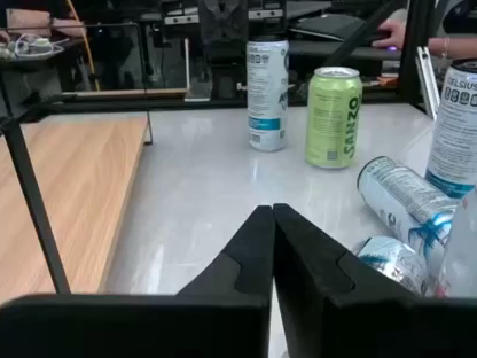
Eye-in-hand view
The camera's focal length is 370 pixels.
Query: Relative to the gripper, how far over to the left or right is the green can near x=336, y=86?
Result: 4.3 in right
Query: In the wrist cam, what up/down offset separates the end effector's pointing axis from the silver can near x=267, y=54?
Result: 0.5 in up
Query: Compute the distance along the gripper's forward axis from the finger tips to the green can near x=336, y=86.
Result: 13.5 in
